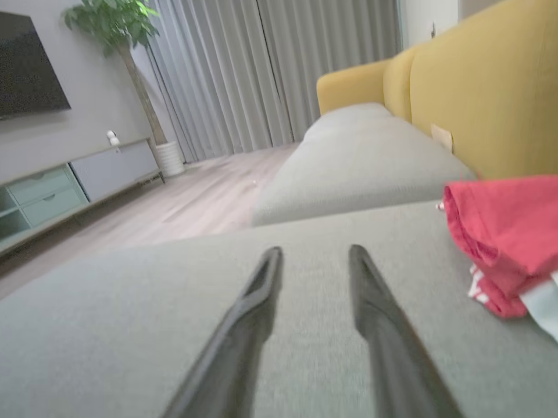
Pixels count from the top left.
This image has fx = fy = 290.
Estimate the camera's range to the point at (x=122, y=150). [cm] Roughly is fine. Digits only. 278
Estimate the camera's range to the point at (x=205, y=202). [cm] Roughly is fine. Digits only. 216
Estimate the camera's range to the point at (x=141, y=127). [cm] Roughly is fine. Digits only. 359
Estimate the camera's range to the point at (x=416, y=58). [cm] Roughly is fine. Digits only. 130
